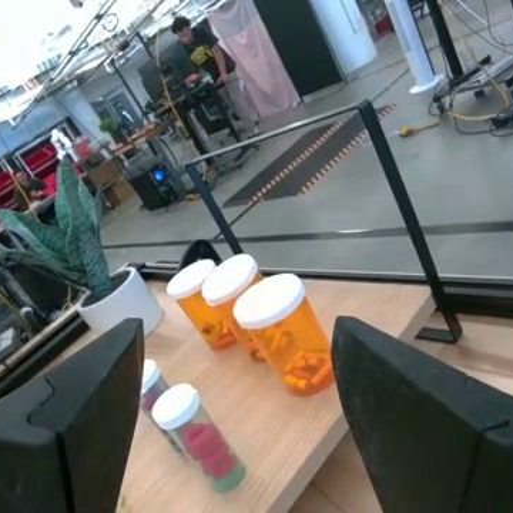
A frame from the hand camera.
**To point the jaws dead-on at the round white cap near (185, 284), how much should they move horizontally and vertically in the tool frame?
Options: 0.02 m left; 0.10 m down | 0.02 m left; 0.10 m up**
0.02 m left; 0.10 m down

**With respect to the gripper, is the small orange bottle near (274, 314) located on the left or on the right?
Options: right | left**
right

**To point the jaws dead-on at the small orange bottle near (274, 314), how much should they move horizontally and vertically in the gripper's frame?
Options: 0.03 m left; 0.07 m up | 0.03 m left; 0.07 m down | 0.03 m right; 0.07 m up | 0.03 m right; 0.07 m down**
0.03 m right; 0.07 m down

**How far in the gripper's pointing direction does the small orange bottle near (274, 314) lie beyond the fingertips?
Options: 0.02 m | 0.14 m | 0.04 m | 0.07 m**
0.14 m

